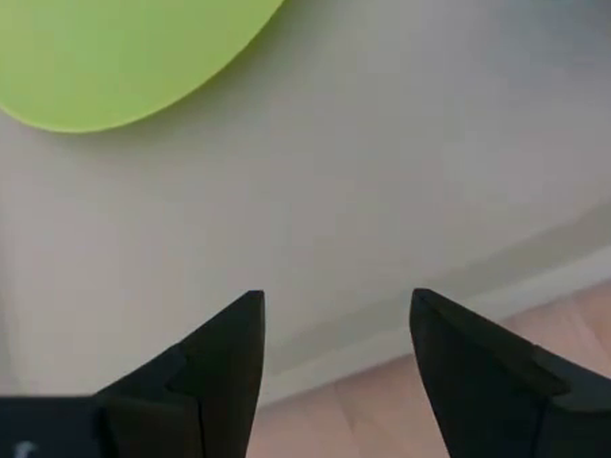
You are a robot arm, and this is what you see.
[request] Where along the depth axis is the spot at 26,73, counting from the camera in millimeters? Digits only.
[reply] 250
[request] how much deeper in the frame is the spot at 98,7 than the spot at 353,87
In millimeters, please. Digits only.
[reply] 58
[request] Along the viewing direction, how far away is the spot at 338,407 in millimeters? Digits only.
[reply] 169
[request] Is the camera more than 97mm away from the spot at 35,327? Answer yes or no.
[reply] Yes
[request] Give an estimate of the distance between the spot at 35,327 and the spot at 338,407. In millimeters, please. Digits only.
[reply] 172
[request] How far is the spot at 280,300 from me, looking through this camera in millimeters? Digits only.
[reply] 186
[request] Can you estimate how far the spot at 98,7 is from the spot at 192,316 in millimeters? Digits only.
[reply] 189
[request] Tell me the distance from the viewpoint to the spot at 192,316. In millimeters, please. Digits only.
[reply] 199
